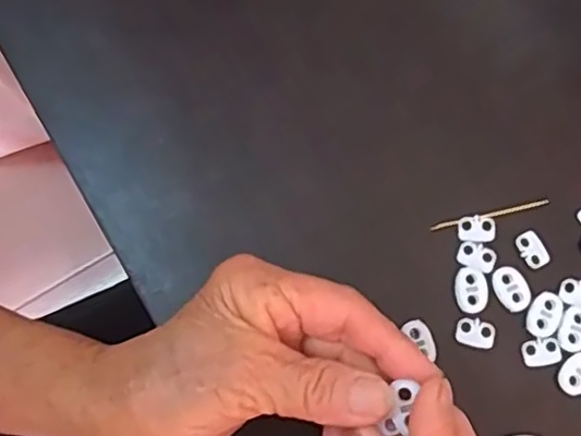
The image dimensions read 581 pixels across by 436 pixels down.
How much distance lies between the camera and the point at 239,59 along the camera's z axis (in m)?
0.36

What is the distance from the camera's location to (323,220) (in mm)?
354

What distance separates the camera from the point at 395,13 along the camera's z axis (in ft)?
1.20

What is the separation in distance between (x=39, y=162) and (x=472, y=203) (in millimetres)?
937

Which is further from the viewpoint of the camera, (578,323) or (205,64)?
(205,64)

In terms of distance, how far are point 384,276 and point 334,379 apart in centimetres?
9.6

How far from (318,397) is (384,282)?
101mm

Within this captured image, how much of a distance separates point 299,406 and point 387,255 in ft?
0.37

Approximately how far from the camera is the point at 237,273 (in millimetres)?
267

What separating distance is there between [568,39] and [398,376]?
8.61 inches

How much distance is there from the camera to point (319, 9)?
36.5cm

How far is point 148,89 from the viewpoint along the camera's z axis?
1.193 feet

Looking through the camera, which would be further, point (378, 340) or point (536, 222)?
point (536, 222)

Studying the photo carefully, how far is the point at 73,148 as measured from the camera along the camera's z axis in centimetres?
35.8

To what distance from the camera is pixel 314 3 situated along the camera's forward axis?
366mm

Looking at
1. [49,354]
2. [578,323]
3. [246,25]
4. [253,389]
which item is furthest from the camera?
[246,25]

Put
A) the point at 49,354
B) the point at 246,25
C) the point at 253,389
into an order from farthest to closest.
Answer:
the point at 246,25 → the point at 49,354 → the point at 253,389

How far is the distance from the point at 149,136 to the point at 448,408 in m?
0.20

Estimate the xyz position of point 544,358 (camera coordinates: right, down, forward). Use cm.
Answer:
(12.3, 6.8, 32.9)

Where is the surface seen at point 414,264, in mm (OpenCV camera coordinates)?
(63, 23, 344)

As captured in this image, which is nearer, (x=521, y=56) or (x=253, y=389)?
(x=253, y=389)

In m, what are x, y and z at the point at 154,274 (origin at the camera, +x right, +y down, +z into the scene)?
(-0.068, 0.028, 0.347)

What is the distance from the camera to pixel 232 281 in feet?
0.87
